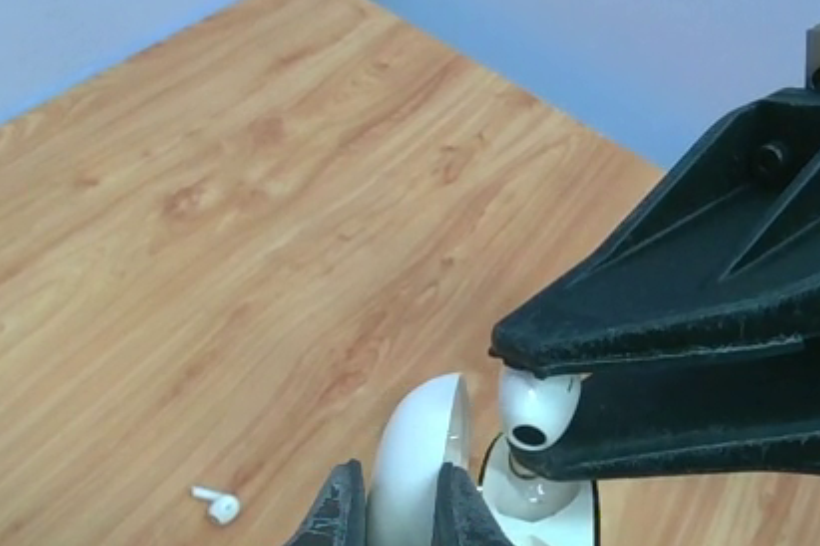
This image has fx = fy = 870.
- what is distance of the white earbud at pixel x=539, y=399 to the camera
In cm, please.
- around 14.8 centimeters
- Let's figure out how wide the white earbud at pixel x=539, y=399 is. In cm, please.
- around 1.3 centimeters
